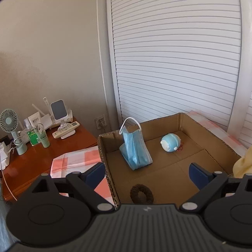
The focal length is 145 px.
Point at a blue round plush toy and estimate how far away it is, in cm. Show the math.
Location: (171, 142)
Endpoints: (162, 147), (180, 138)
Apparent size = √((180 - 162)² + (147 - 138)²) = 20 px
Real size ≈ 5.0 cm
Depth = focal length × real size / apparent size = 145 × 5.0 / 20 = 36.2 cm
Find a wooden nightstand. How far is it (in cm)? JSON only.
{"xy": [42, 157], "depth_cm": 45.6}
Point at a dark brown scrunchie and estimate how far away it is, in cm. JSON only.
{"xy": [141, 195], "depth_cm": 26.1}
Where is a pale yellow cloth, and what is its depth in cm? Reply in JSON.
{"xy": [251, 162], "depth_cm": 13.7}
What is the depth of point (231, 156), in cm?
26.9
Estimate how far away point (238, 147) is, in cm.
37.5
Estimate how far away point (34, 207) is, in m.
0.04
